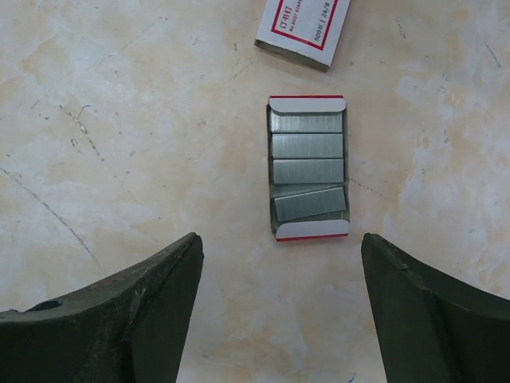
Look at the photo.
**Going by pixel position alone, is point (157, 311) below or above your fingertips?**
Below.

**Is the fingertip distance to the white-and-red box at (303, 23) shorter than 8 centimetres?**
No.

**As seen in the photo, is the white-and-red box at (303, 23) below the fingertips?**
No.

